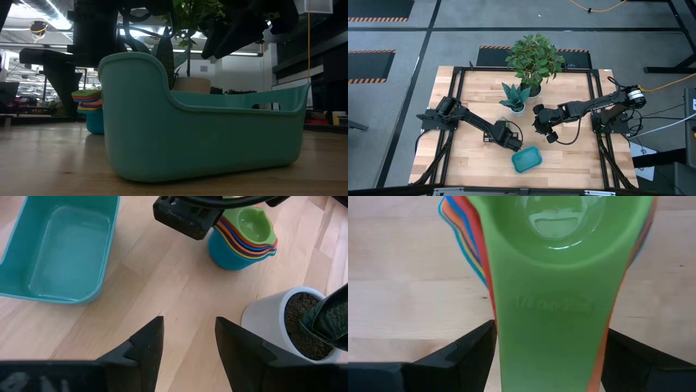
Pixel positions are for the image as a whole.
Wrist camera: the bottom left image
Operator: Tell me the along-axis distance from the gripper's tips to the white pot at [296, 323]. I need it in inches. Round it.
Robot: 3 inches
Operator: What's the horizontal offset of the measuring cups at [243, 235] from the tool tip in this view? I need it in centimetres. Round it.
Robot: Right: 8 centimetres
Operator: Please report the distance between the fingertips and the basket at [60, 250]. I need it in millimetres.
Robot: 207 millimetres
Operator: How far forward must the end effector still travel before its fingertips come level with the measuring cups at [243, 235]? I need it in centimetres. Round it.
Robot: 14 centimetres
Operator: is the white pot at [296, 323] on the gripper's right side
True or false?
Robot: True
